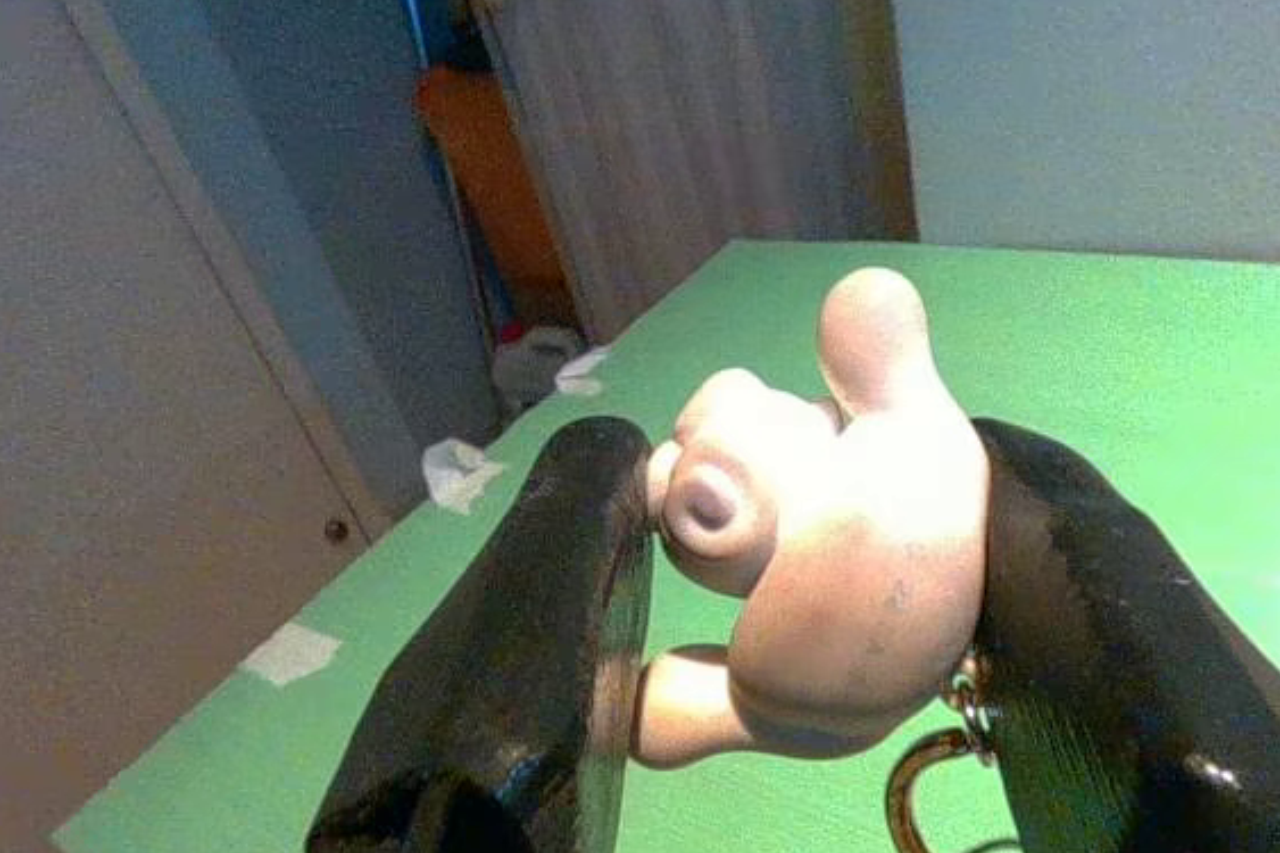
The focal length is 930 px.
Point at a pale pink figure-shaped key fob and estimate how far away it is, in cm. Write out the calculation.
Position in the image: (835, 512)
Edge pixels: (802, 756), (830, 293)
Apparent span = √((830 − 802)² + (756 − 293)²) = 464 px
Actual span ≈ 4.3 cm
Depth = focal length × actual span ÷ apparent span = 930 × 4.3 ÷ 464 = 8.6 cm
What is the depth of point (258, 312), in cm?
106.8
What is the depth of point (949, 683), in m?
0.08
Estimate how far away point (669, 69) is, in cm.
89.7
